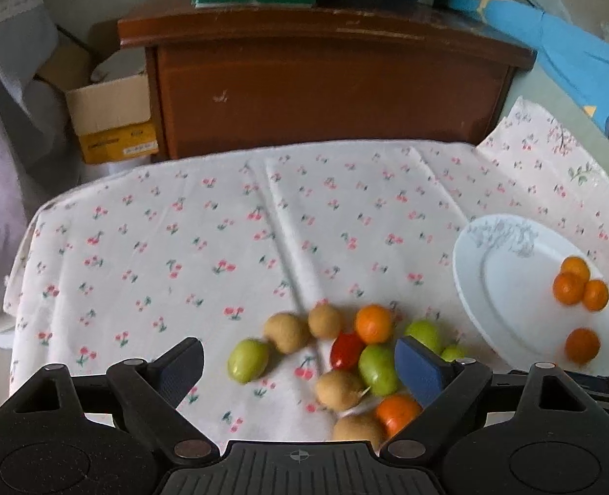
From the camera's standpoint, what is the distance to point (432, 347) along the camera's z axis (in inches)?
9.30

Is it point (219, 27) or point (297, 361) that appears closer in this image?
point (297, 361)

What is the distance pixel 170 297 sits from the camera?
27.0 centimetres

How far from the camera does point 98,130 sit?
1.483 ft

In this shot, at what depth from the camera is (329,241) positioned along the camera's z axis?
0.326m

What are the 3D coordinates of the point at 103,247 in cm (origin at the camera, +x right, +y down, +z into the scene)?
(-18.2, -0.1, 29.5)

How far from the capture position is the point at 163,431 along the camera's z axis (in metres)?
0.064

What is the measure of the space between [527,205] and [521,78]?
18.8 centimetres

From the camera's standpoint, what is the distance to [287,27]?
303mm

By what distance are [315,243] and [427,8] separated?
417 mm

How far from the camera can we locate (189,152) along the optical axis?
39.5cm

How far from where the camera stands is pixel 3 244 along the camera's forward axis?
41.2 cm

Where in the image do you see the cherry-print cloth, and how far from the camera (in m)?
(203, 249), 0.307 m

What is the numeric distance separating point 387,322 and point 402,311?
0.044 metres

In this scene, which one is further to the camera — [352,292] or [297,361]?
[352,292]

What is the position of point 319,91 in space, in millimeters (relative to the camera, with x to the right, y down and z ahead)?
(17, -174, 381)

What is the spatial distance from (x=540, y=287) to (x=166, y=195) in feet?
1.274

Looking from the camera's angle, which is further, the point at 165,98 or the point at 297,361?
the point at 165,98
